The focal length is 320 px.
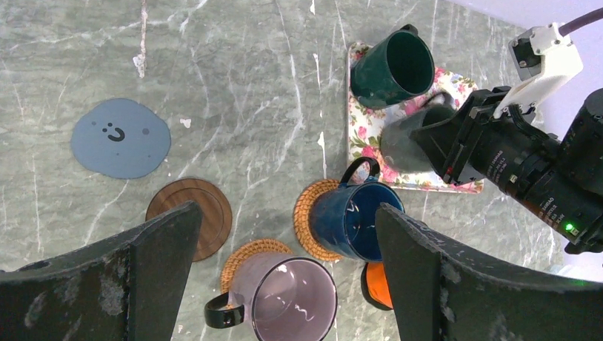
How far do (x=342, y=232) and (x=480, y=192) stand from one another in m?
0.39

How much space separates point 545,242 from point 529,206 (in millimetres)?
526

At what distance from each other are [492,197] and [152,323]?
65.1cm

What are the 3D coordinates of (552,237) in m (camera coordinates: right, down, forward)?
(0.545, 0.146, 0.689)

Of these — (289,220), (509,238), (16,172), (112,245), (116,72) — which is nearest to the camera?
(112,245)

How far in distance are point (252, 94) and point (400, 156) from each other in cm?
22.1

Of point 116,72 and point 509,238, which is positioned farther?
point 509,238

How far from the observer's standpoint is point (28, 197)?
28.7cm

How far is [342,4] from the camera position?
489mm

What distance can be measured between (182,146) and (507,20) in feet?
2.44

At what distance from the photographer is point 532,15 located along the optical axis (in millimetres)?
692

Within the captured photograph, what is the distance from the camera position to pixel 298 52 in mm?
441

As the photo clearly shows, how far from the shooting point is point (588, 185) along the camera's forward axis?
0.22m

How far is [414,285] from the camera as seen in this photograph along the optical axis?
0.330 feet

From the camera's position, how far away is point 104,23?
333mm

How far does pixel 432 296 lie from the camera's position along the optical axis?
0.283 feet

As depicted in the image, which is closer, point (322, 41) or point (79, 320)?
point (79, 320)

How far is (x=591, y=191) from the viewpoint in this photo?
0.23m

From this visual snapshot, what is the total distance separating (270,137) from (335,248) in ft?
0.52

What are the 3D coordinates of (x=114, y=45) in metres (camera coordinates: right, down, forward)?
(-0.199, -0.133, 0.335)

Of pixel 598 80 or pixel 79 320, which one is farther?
pixel 598 80

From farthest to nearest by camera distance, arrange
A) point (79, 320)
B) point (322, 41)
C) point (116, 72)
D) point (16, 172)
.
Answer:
point (322, 41), point (116, 72), point (16, 172), point (79, 320)

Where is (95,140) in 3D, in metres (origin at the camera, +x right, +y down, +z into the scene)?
(-0.205, -0.030, 0.316)
